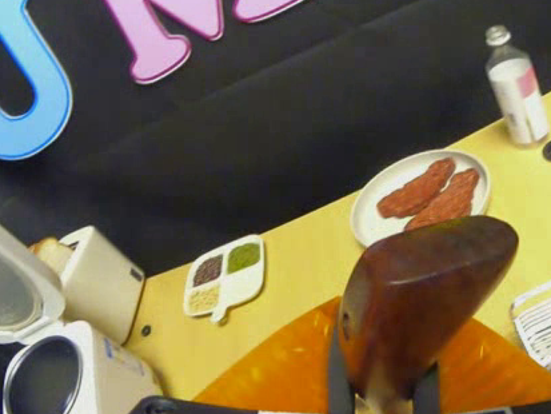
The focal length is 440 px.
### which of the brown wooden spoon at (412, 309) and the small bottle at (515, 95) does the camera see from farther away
the small bottle

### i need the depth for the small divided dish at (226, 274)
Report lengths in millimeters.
683 mm

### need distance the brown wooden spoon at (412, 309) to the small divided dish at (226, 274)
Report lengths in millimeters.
626 mm

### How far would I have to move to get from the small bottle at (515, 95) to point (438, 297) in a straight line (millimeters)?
521 mm

